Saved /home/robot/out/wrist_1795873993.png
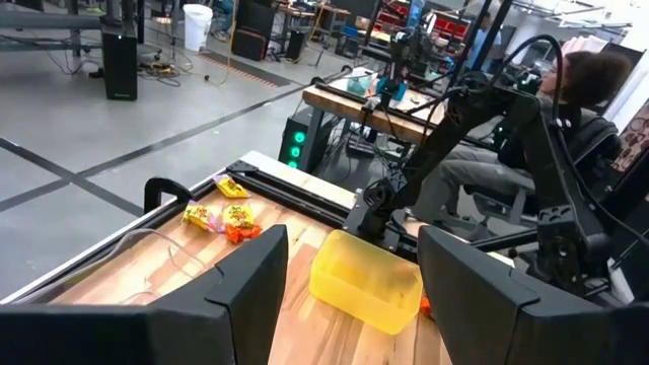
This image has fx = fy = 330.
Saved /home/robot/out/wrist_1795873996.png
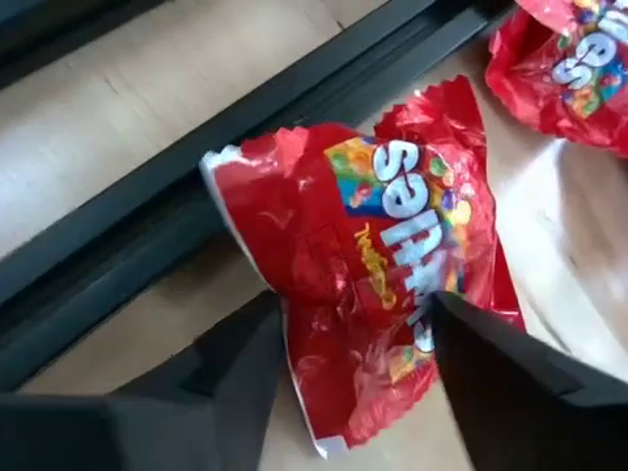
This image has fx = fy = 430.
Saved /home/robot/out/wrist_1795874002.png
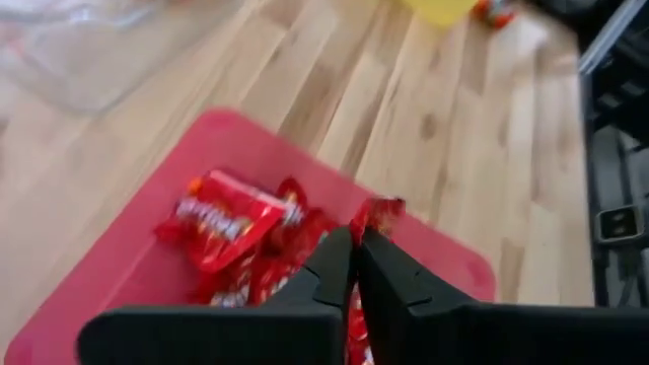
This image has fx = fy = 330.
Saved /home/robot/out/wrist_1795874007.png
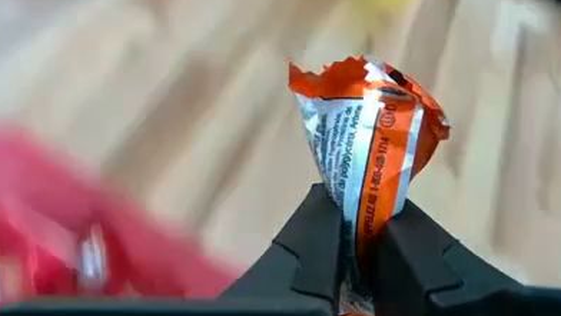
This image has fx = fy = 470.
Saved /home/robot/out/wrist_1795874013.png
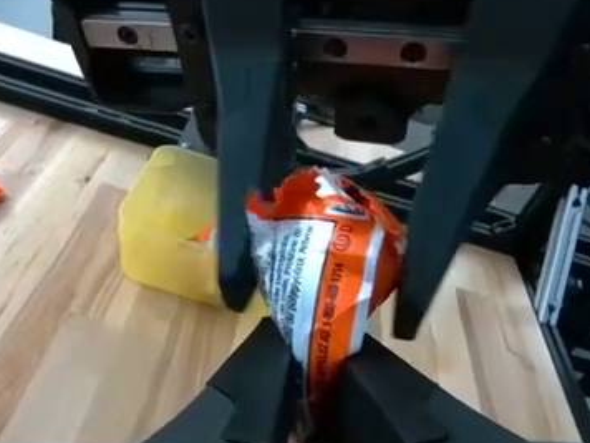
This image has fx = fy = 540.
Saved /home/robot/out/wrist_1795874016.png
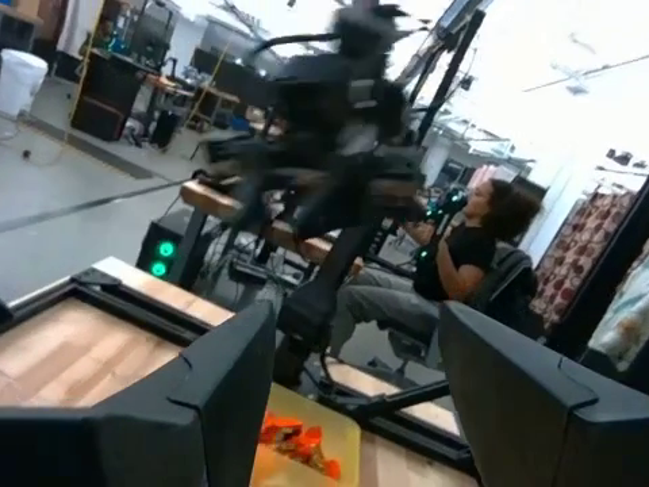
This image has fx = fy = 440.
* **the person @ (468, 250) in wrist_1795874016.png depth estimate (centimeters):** 210
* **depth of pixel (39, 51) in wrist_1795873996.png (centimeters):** 9
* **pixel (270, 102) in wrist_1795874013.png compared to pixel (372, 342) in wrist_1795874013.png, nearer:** pixel (372, 342) in wrist_1795874013.png
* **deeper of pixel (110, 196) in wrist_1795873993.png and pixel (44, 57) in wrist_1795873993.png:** pixel (44, 57) in wrist_1795873993.png
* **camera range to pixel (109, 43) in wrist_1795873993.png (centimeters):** 294
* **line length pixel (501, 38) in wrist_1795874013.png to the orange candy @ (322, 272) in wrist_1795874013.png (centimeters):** 6
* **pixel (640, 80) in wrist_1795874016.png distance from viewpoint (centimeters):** 384
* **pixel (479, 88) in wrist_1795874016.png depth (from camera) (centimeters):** 455
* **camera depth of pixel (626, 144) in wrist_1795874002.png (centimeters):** 232
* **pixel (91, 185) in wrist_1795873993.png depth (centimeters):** 202
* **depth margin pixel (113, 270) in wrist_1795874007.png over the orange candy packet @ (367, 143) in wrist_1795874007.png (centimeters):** 20
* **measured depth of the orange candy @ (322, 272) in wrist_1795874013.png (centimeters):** 9
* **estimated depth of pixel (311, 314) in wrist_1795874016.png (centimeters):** 67
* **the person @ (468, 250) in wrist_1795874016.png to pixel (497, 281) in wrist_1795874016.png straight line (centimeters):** 19
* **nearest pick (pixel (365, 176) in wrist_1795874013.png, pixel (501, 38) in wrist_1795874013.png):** pixel (501, 38) in wrist_1795874013.png
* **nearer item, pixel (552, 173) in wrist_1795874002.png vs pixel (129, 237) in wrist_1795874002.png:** pixel (129, 237) in wrist_1795874002.png
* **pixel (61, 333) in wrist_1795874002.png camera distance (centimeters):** 21
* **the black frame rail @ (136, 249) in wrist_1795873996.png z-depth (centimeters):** 9
